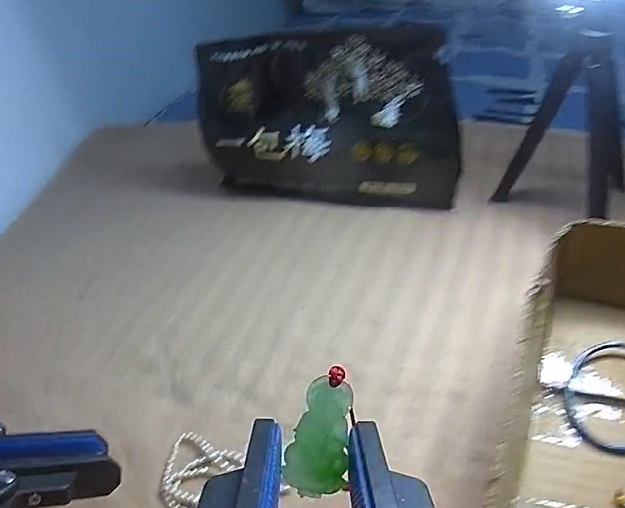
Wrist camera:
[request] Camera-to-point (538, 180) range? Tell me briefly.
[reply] About 424 mm.
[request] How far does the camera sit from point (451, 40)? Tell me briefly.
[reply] Somewhere near 799 mm.
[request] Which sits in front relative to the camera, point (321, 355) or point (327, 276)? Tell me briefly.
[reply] Point (321, 355) is closer.
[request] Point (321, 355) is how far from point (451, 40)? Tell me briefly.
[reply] Looks like 697 mm.
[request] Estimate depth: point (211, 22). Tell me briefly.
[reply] About 897 mm from the camera.
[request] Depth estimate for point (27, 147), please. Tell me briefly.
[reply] Around 593 mm.
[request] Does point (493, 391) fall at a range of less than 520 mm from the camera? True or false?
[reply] True.
